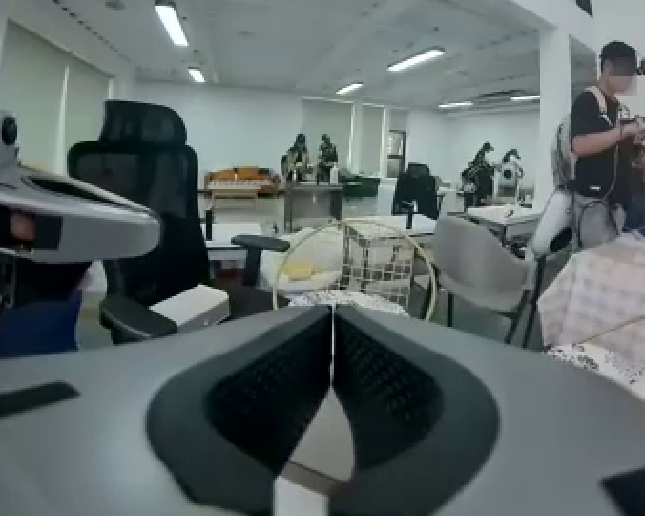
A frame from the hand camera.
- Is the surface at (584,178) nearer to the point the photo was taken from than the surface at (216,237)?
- yes
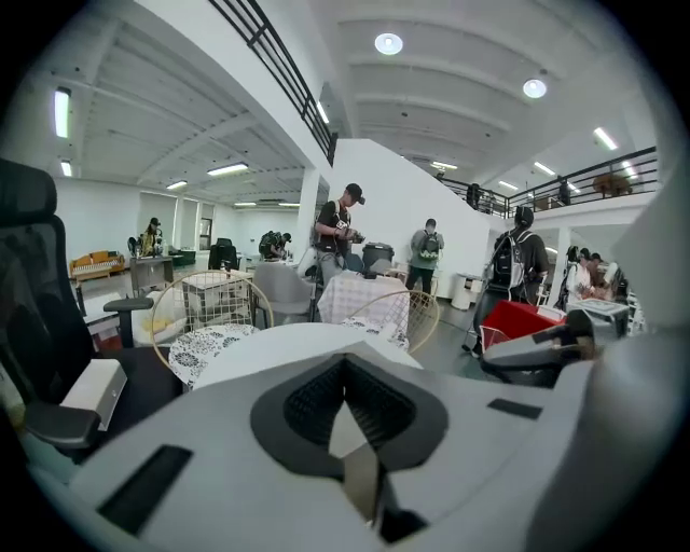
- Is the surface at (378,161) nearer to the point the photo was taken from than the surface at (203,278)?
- no
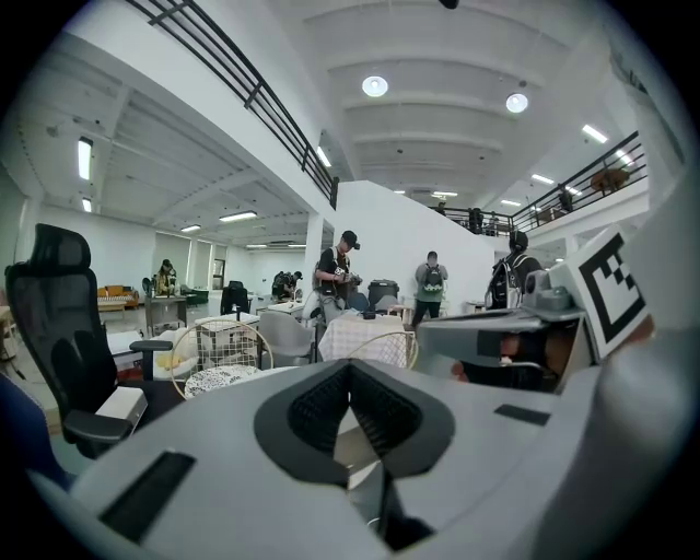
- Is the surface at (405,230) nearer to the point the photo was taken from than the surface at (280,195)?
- no
